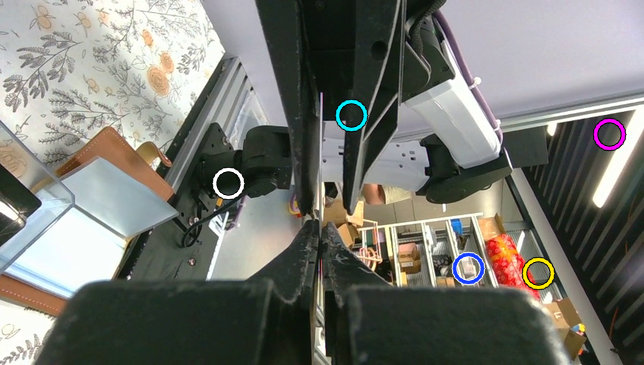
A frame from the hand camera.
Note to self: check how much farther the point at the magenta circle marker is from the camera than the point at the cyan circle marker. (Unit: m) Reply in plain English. Relative to the camera, the point at the magenta circle marker is deeper than the point at the cyan circle marker by 3.0 m.
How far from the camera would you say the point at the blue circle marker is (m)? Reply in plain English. The depth of the point at the blue circle marker is 4.0 m.
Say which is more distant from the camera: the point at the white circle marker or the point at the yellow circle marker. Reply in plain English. Between the point at the yellow circle marker and the point at the white circle marker, the one that lies farther from the camera is the point at the yellow circle marker.
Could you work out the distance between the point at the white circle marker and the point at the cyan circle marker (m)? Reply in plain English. Between the point at the white circle marker and the point at the cyan circle marker, the distance is 0.3 m.
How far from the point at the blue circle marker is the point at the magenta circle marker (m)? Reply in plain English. The point at the magenta circle marker and the point at the blue circle marker sit about 2.0 m from each other.
